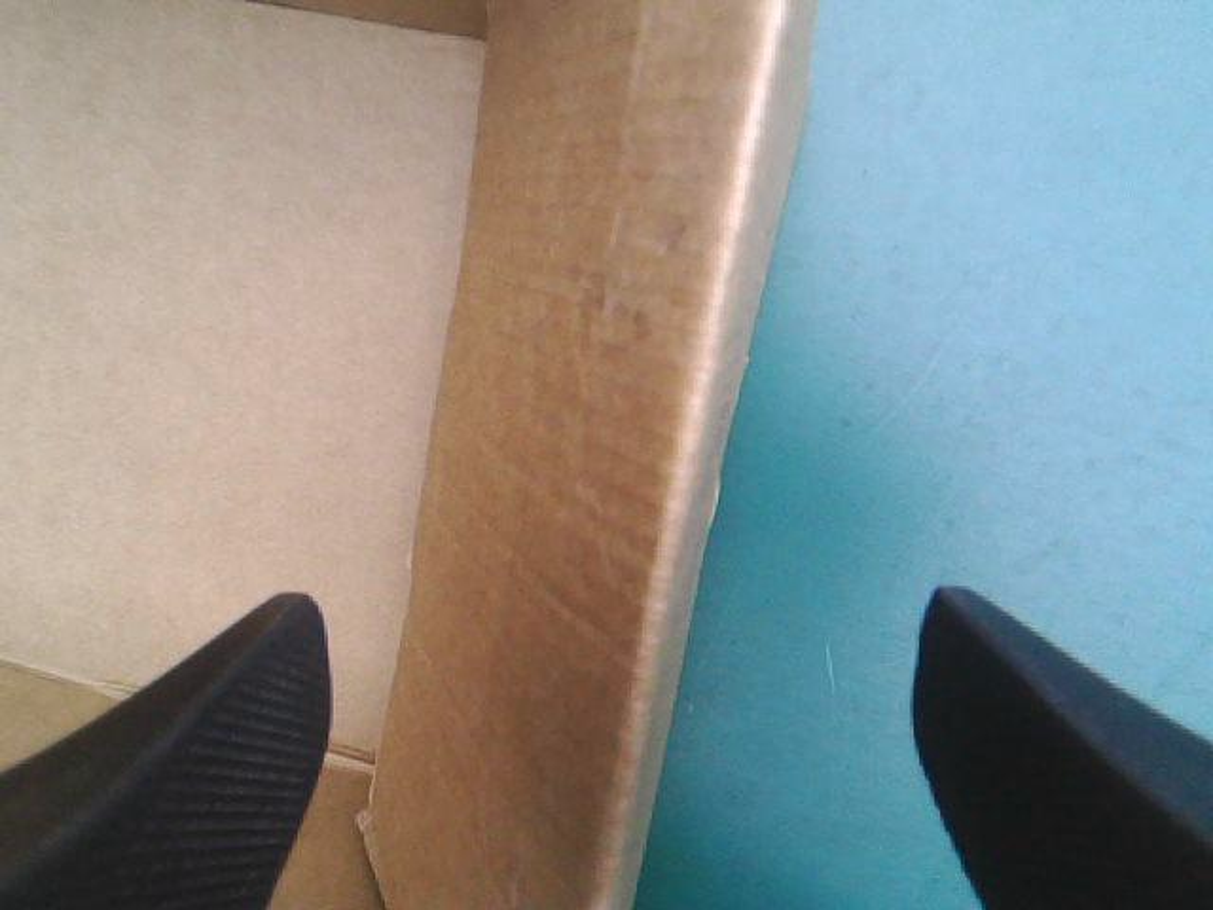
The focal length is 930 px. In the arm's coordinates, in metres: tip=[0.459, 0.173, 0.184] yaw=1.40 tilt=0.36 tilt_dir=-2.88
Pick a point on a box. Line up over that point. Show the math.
Box: at (368, 294)
Spot straight below the gripper: (673, 536)
Error right in the picture ≈ -0.072 m
Error up in the picture ≈ 0.056 m
Picture right, in the arm's axes = (cos(yaw), sin(yaw)) = (cos(1.40), sin(1.40)) = (0.170, 0.985)
Picture up, in the arm's axes = (-sin(yaw), cos(yaw)) = (-0.985, 0.170)
Move = error right × picture right + error up × picture up = -0.072 × (0.170, 0.985) + 0.056 × (-0.985, 0.170) = (-0.067, -0.061) m
New position = tip + move = (0.459, 0.173) + (-0.067, -0.061) = (0.392, 0.112) m
Distance to move = √((-0.067)² + (-0.061)²) = 0.091 m
Already lined up (within 0.02 m)? 0.091 ≥ 0.02, so no
